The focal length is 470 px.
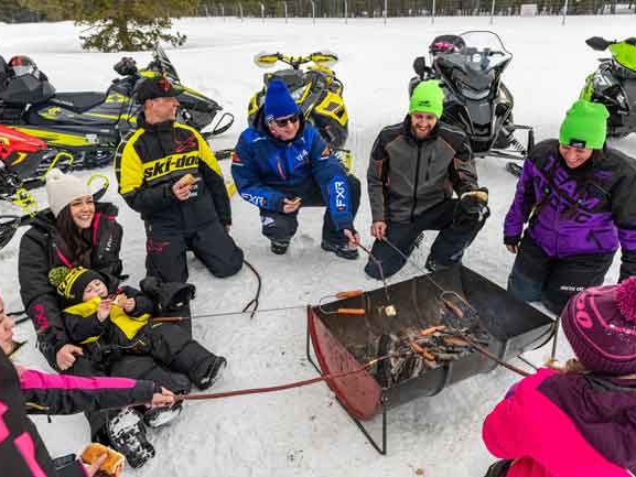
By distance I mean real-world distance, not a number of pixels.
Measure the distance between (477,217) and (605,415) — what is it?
2.25 metres

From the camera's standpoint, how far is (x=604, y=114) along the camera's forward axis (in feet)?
8.25

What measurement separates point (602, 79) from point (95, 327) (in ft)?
18.1

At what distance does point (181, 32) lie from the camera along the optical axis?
71.3 feet

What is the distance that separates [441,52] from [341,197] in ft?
8.97

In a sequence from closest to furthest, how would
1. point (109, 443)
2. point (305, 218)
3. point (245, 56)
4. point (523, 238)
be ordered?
1. point (109, 443)
2. point (523, 238)
3. point (305, 218)
4. point (245, 56)

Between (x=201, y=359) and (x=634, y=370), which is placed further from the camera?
(x=201, y=359)

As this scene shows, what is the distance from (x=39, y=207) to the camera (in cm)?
471

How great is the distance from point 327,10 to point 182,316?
76.2 feet

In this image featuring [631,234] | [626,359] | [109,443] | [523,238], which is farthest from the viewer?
[523,238]

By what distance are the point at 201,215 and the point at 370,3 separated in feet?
67.5

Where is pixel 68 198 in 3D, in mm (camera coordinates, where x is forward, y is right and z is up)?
(2588, -1365, 217)

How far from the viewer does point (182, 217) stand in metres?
3.52

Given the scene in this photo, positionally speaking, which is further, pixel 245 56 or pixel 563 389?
pixel 245 56

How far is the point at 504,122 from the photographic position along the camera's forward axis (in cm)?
471

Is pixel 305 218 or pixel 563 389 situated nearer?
pixel 563 389

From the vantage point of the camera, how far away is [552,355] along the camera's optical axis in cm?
259

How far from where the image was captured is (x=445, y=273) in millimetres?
2884

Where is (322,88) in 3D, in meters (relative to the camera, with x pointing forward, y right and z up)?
(5.20, 0.05, 1.65)

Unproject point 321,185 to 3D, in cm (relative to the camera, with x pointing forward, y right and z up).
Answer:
(371, 3, 42)

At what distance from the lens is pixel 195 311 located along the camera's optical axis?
329 centimetres

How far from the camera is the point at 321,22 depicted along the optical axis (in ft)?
68.6

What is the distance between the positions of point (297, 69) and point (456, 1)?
1497 cm
